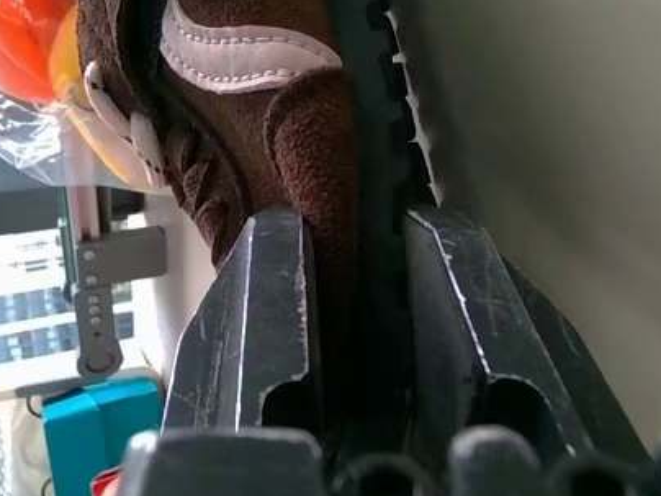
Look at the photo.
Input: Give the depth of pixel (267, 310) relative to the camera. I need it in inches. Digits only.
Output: 2.8
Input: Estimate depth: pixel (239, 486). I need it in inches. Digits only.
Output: 2.3
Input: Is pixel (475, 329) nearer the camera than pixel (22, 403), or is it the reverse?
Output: pixel (475, 329)
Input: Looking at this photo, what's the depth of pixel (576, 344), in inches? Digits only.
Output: 2.9
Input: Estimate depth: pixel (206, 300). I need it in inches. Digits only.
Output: 3.1
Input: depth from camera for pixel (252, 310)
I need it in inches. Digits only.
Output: 2.8
